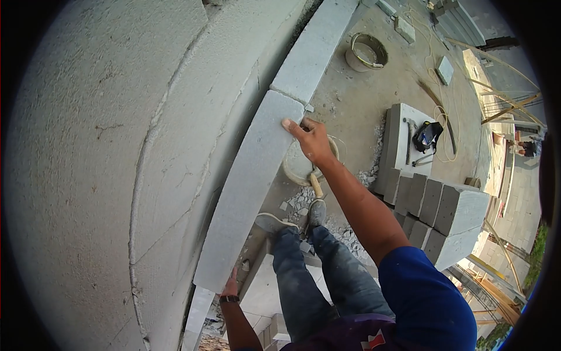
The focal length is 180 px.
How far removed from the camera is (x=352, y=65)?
923 mm

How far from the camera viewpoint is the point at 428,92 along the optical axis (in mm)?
1029

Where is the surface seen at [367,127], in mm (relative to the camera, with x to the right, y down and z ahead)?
(564, -338, 1044)

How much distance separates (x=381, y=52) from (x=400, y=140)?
59.9 cm

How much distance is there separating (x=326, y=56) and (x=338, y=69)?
29.92 inches

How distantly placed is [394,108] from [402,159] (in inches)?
12.87

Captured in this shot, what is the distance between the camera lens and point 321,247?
0.80 metres

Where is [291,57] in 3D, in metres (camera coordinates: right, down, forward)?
(0.025, -0.295, 0.364)

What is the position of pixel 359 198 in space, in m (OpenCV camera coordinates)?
(0.158, 0.038, 0.333)

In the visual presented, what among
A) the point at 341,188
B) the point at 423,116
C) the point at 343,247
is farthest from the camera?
the point at 423,116

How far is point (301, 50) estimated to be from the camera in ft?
1.19

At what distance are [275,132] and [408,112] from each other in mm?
976

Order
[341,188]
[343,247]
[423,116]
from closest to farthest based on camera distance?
[341,188], [343,247], [423,116]

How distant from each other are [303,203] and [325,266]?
1.481 ft

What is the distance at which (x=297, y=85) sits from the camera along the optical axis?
1.248 feet

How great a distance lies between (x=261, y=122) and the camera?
0.39 metres

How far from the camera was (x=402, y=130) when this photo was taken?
34.12 inches

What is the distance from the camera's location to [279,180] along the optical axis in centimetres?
105.2

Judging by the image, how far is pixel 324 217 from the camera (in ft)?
3.59

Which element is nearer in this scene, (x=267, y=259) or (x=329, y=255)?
(x=329, y=255)

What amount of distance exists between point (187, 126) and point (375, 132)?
46.60 inches

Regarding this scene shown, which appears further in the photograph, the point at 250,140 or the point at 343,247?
the point at 343,247

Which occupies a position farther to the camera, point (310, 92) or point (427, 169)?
point (427, 169)
